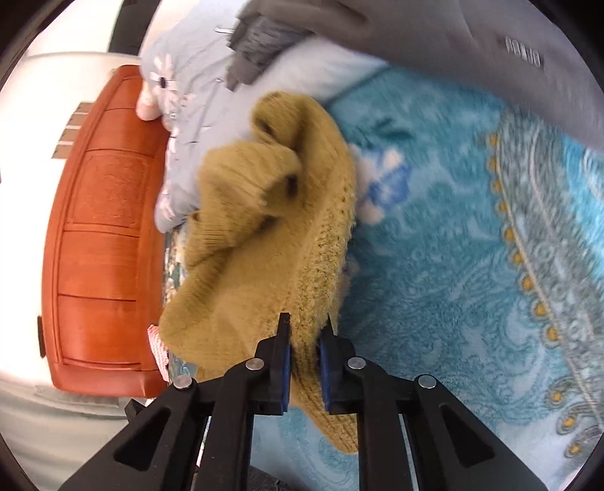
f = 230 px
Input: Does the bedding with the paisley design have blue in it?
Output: Yes, the paisley bedding is mostly blue.
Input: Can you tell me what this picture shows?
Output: A black two-fingered gripper is at a mustard-yellow knitted cloth on a bed with blue paisley bedding, with a pale floral pillow, a grey fabric item and an orange-brown headboard nearby.
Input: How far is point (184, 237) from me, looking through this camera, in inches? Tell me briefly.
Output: Roughly 23.6 inches.
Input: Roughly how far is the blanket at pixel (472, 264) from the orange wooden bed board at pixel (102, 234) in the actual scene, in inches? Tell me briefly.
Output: Best guess: 42.2 inches.
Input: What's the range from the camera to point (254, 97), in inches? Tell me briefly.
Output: 9.4 inches from the camera.
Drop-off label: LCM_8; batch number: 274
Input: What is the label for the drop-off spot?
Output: The drop-off label is LCM_8.
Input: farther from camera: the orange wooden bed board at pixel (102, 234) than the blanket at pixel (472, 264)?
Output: Yes
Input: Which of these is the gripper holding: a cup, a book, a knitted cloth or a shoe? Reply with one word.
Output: Cloth
